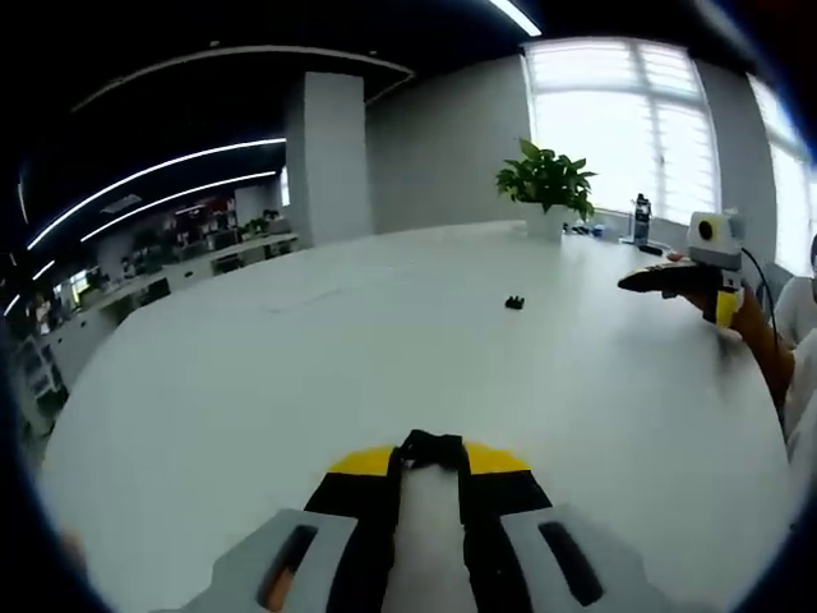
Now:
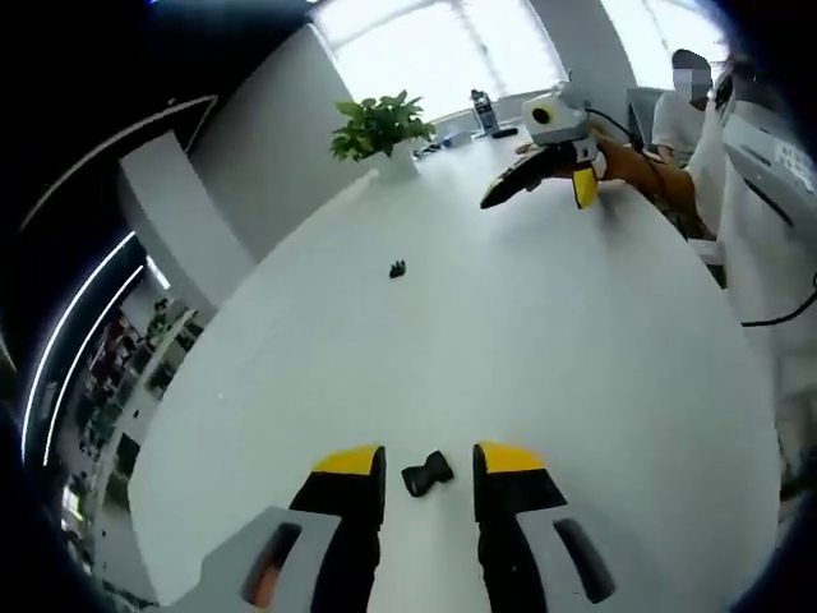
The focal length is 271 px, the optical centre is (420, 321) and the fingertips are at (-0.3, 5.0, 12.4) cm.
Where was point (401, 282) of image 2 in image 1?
[510, 314]
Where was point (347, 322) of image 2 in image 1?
[436, 319]
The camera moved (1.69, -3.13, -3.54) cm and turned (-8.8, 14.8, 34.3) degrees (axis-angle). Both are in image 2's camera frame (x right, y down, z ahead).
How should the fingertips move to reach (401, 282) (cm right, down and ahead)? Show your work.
Same point in image 1: (510, 314)
Lens distortion: small
With the camera's turn undone = (510, 314) rotated by (8.8, -14.8, -34.3) degrees = (411, 246)
Disparity in y = 246 - 282 = -36 px
Pixels from centre = 246 - 321 = -75 px
Depth = (focal length * move down - pixels from centre * move ahead) / disparity = (271 * (-3.13) - (-75) * (-3.54)) / (-36) = (-848.23 - 265.5) / (-36) = -1113.73 / (-36) = 30.9 cm
Right of the camera = (x - centre x) * depth / focal length = (401 - 420) * 30.9 / 271 = -2.2 cm
Down from the camera = (y - centre y) * depth / focal length = (282 - 321) * 30.9 / 271 = -4.4 cm
Offset = (right, down, depth) - fingertips = (-2.2, -4.4, 30.9) - (-0.3, 5.0, 12.4) = (-1.9, -9.4, 18.5) cm
Between the fingers? no
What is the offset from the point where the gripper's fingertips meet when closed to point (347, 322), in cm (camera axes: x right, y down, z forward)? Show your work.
Same point in image 1: (436, 319)
Lens distortion: small
With the camera's turn undone = (436, 319) rotated by (8.8, -14.8, -34.3) degrees = (353, 291)
Disparity in y = 291 - 322 = -31 px
Pixels from centre = 291 - 321 = -30 px
Depth = (focal length * move down - pixels from centre * move ahead) / disparity = (271 * (-3.13) - (-30) * (-3.54)) / (-31) = (-848.23 - 106.2) / (-31) = -954.43 / (-31) = 30.8 cm
Right of the camera ≈ -8.5 cm
Down from the camera ≈ 0.1 cm
Offset = (right, down, depth) - fingertips = (-8.5, 0.1, 30.8) - (-0.3, 5.0, 12.4) = (-8.2, -4.9, 18.4) cm
Between the fingers? no
